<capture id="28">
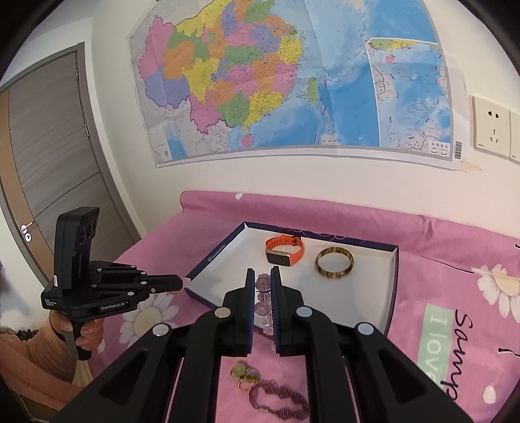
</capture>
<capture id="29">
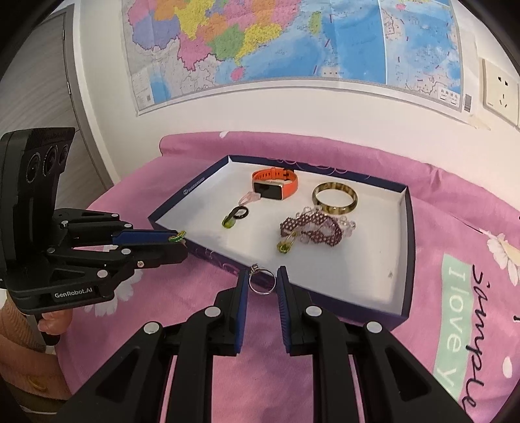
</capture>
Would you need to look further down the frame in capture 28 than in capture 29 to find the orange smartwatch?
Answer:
Yes
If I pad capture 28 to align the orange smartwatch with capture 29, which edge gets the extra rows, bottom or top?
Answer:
Bottom
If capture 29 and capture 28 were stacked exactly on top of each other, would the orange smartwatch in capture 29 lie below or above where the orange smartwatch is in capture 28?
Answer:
Above
